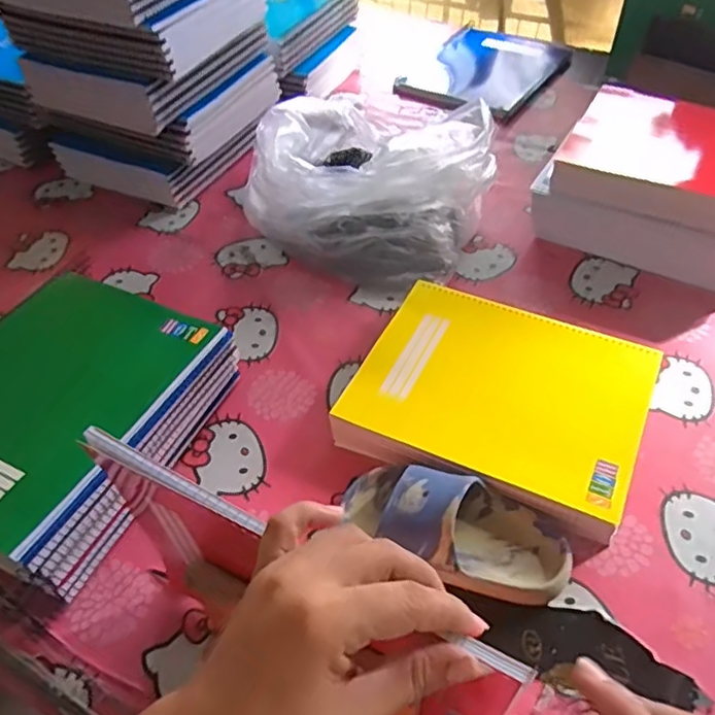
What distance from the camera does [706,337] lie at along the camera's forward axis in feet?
2.16

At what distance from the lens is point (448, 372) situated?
1.948ft

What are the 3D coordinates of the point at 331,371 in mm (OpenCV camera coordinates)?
(-27, 14, 644)

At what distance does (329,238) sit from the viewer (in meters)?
0.73

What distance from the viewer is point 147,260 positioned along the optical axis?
77.8 cm

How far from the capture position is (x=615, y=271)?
73.3 cm

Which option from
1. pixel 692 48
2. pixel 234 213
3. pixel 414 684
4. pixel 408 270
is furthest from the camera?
pixel 692 48

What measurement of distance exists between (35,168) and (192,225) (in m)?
0.29

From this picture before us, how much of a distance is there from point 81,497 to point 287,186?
39.7cm

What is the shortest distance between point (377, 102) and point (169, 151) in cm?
39.6

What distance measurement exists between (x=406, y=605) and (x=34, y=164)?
3.015ft

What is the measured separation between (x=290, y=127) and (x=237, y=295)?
0.20 meters

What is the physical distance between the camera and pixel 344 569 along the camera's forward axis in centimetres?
25.8

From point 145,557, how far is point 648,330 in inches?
21.34

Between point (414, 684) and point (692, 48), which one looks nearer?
point (414, 684)

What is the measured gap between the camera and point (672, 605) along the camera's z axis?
475mm

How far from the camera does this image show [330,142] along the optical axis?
0.78m

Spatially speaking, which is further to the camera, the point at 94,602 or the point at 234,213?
the point at 234,213

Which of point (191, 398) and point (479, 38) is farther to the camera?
point (479, 38)

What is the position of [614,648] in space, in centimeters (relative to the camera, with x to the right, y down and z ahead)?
(18.6, 21.0, 45.6)

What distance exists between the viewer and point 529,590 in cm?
46.6

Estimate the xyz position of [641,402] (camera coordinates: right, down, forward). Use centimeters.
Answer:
(25.0, 3.9, 55.6)

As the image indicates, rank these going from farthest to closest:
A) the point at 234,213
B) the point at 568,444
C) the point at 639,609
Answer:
the point at 234,213 → the point at 568,444 → the point at 639,609
